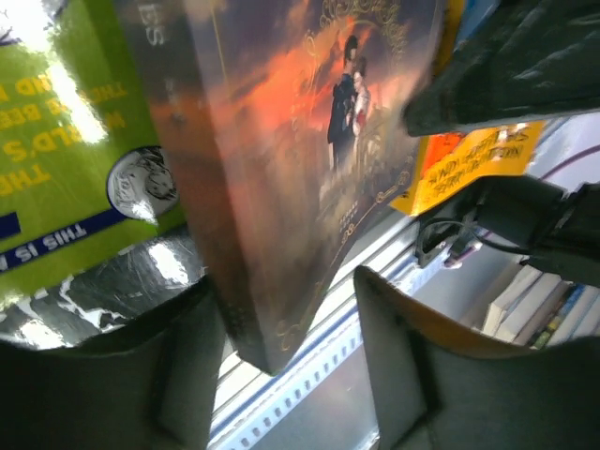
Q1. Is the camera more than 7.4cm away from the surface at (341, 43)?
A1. Yes

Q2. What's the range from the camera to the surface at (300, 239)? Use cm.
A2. 12.3cm

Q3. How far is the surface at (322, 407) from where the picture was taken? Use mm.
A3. 364mm

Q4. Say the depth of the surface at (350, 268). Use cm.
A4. 26.3cm

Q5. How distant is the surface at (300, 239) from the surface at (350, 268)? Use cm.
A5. 14.6cm

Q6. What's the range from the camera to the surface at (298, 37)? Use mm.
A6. 90mm

